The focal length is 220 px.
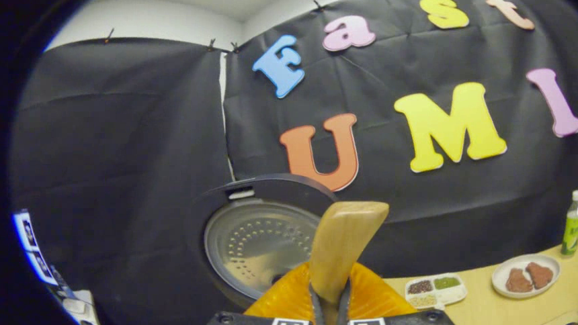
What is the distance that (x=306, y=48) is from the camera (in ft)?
2.917

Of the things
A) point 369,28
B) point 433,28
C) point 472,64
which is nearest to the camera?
point 472,64

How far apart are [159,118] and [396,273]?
1.109 metres

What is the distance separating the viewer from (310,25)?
89.8cm

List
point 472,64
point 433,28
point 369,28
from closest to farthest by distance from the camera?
point 472,64
point 433,28
point 369,28

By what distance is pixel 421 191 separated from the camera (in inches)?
23.24

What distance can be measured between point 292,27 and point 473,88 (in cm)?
93.1

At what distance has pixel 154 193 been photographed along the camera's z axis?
67.9cm

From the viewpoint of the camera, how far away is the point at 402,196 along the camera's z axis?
0.619m

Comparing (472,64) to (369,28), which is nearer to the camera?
(472,64)

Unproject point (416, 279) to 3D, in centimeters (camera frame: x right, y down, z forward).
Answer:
(34.9, 37.6, 44.8)

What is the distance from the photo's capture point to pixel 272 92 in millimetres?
948

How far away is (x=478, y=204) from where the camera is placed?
0.470 metres

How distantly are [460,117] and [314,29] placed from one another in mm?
815

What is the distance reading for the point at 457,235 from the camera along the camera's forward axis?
49.6cm

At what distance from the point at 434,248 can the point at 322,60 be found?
3.092ft

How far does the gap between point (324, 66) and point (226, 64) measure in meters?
0.575

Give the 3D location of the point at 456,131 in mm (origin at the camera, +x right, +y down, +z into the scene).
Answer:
(534, -125, 539)

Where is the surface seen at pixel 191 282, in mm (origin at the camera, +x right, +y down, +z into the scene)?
(-394, 495, 638)

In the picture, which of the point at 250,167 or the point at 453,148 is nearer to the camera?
the point at 453,148

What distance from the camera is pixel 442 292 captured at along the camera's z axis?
32.7 cm

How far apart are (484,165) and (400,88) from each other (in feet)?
1.403

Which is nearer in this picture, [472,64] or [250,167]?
[472,64]
